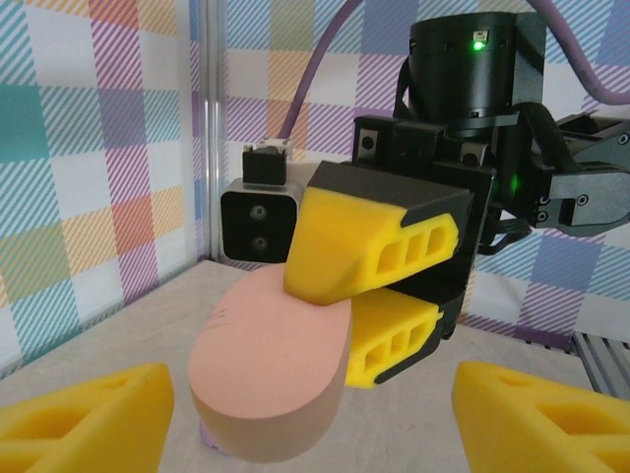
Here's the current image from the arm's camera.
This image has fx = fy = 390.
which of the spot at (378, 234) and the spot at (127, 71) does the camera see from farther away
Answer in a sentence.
Comparing the spot at (127, 71) and the spot at (378, 234), the more distant object is the spot at (127, 71).

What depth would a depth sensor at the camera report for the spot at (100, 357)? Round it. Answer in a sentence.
In camera coordinates, the spot at (100, 357) has a depth of 52 centimetres.

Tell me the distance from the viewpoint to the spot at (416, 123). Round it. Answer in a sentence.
In camera coordinates, the spot at (416, 123) has a depth of 17 centimetres.

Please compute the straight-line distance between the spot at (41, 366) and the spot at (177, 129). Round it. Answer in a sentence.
The distance of the spot at (41, 366) from the spot at (177, 129) is about 45 centimetres.

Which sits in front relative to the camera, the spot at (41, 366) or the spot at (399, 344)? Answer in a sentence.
From the camera's viewpoint, the closer of the spot at (41, 366) and the spot at (399, 344) is the spot at (399, 344).

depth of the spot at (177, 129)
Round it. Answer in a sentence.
From where the picture was taken, the spot at (177, 129) is about 73 centimetres away.

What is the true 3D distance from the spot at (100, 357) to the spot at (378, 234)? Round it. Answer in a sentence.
The real-world distance between the spot at (100, 357) and the spot at (378, 234) is approximately 54 centimetres.

